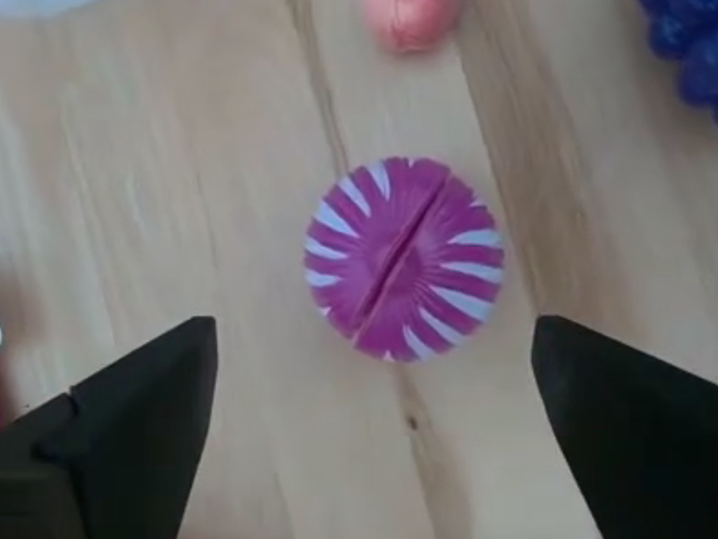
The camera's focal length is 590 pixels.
Find the true width of the striped purple vegetable. (Unit: inches) Just the number. -> 1.9
Camera distance of the striped purple vegetable? (Unit: inches) Just the number. -> 5.7
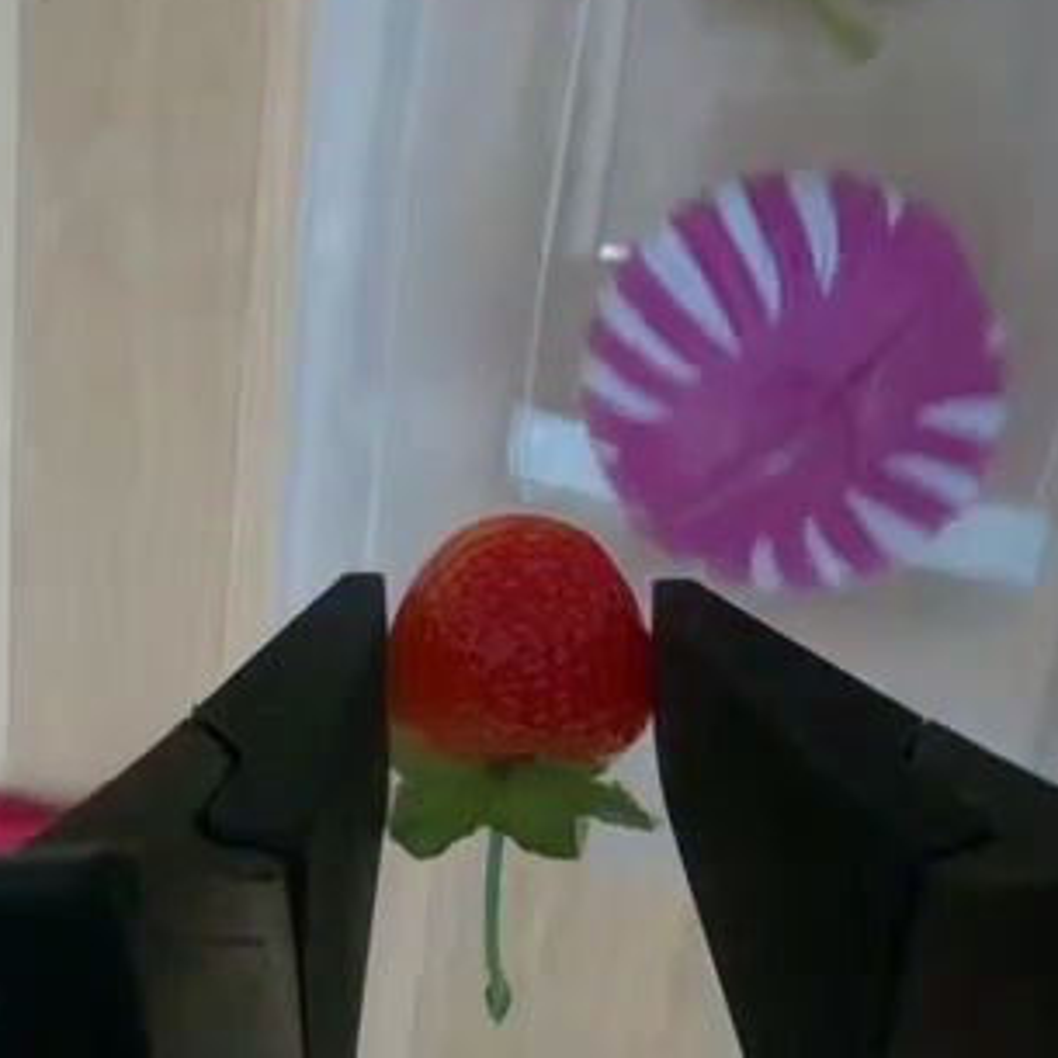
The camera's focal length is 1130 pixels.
Find the true width of the striped purple-pink toy fruit. (Unit: inches) Just the number. -> 1.9
Camera distance of the striped purple-pink toy fruit? (Unit: inches) Just the number. -> 5.1
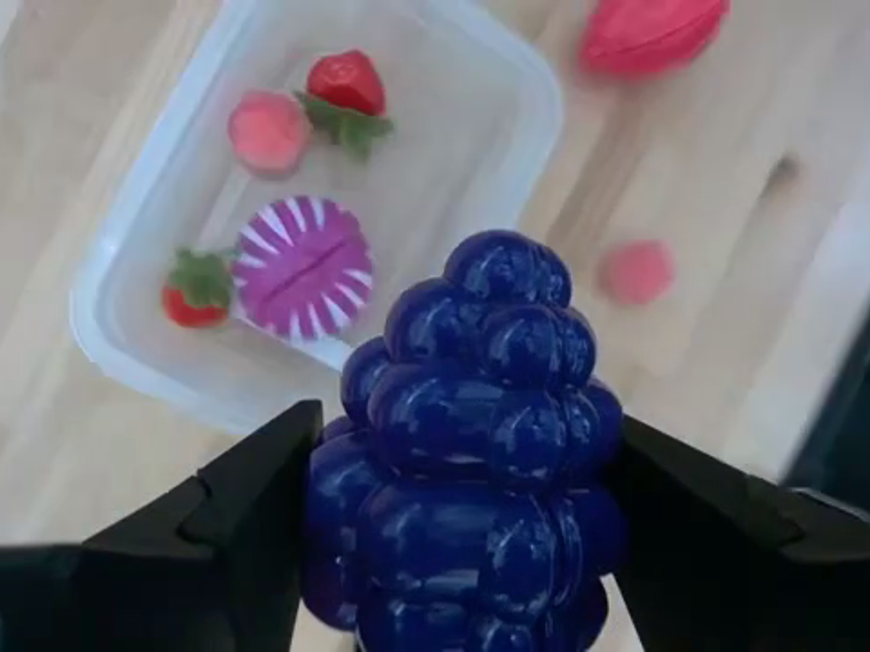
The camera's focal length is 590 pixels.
Find the true width of the red strawberry near <347, 84>. (Unit: inches) Just the number. -> 1.1
Camera distance of the red strawberry near <347, 84>? (Unit: inches) Just the number. -> 8.9
